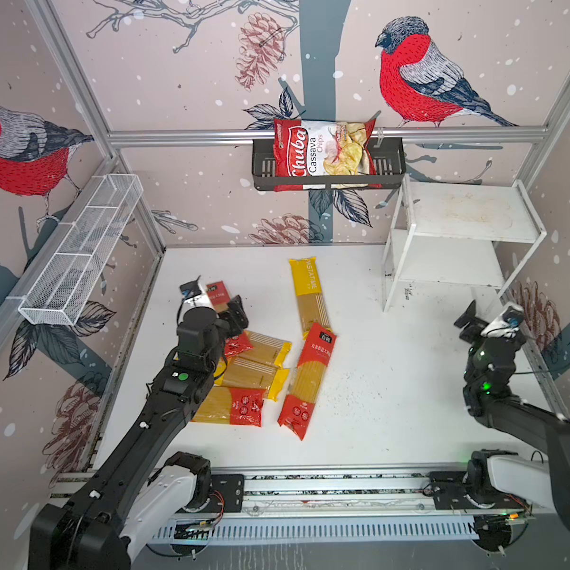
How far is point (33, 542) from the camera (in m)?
0.389
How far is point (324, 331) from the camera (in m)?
0.960
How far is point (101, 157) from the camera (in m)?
0.962
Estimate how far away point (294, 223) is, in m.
1.217
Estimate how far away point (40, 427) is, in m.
0.732
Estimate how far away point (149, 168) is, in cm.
104.7
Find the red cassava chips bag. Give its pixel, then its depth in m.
(314, 153), 0.887 m
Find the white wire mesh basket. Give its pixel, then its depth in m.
(59, 292), 0.717 m
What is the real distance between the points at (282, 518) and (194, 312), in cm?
47.7
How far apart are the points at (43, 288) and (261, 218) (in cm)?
66.9
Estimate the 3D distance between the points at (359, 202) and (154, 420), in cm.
89.6
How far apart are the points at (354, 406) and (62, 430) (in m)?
0.685
